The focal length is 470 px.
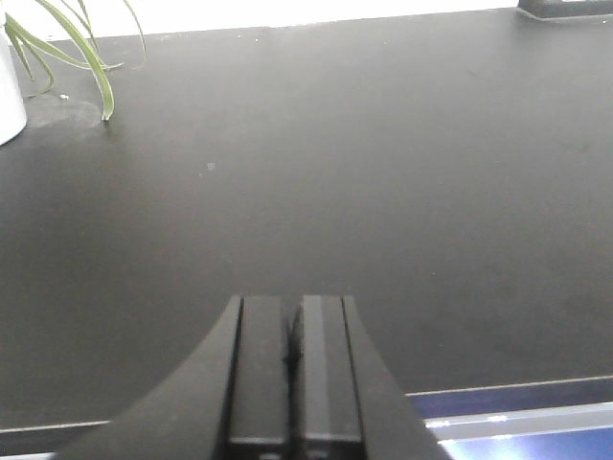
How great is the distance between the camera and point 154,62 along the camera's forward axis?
73.9 centimetres

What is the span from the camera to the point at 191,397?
75mm

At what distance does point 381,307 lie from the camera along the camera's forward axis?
11.43 inches

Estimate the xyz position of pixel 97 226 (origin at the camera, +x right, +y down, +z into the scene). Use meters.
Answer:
(-0.159, 0.014, 0.382)

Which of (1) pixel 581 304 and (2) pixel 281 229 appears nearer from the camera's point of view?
(1) pixel 581 304

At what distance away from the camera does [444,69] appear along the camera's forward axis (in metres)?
0.625

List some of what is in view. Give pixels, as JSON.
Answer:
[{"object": "green potted plant", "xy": [11, 96]}]

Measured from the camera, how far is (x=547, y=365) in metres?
0.251

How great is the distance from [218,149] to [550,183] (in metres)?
0.302

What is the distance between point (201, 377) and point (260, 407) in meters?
0.011

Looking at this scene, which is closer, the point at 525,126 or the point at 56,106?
the point at 525,126

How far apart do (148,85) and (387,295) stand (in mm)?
489

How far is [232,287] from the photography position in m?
0.314

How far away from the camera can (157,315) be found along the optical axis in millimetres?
297

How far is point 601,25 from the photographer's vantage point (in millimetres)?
766

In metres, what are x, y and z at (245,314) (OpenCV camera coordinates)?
(-0.011, 0.024, 0.107)

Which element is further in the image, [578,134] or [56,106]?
[56,106]

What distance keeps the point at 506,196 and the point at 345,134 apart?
0.569ft
